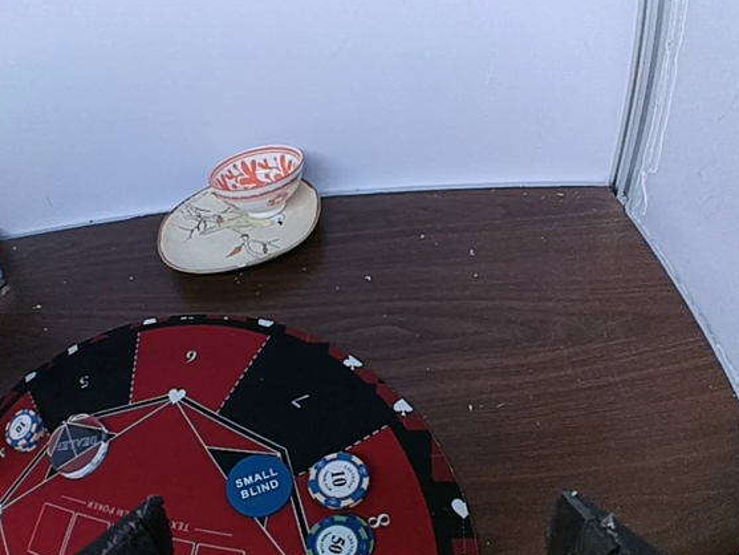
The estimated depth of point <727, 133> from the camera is 35.1 cm.
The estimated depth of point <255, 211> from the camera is 50.7 cm.
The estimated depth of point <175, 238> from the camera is 50.0 cm.
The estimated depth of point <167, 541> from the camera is 8.7 cm.
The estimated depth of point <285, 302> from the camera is 43.0 cm.
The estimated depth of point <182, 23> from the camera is 43.8 cm.
